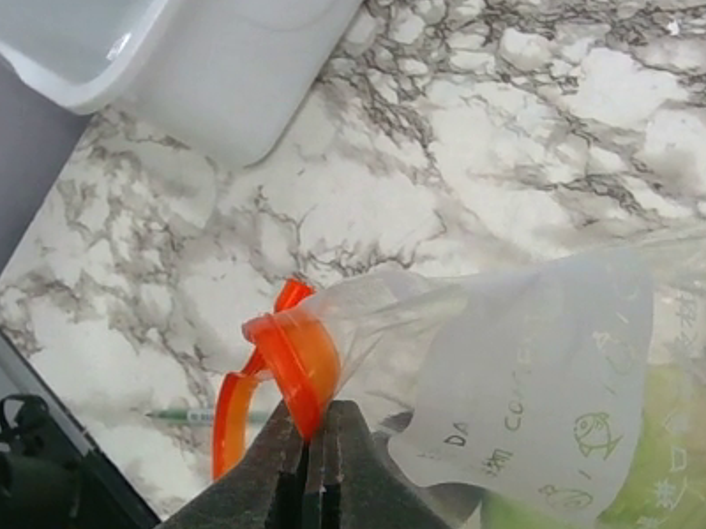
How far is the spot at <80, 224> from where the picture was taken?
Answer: 65.1 centimeters.
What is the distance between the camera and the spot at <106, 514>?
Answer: 50.6 centimeters.
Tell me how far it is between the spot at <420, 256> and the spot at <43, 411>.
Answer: 33.2 centimeters.
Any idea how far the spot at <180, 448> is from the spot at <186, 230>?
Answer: 16.4 centimeters.
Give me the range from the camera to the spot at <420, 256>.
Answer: 44.3 centimeters.
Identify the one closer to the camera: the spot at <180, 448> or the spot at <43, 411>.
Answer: The spot at <180, 448>.
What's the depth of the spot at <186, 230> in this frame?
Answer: 57.0 centimeters.
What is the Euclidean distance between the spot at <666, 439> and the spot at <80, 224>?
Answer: 52.2 centimeters.
